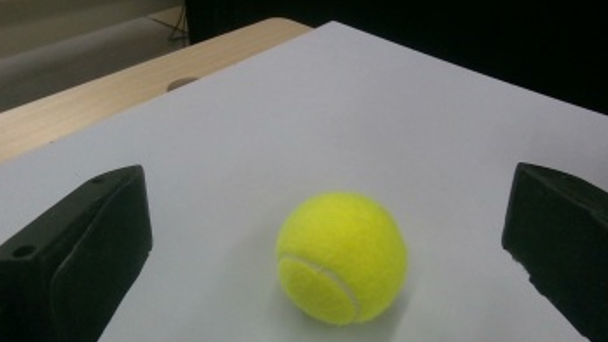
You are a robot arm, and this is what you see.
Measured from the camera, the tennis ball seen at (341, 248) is 17.1 cm away.
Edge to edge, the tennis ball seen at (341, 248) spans 6.3 cm.
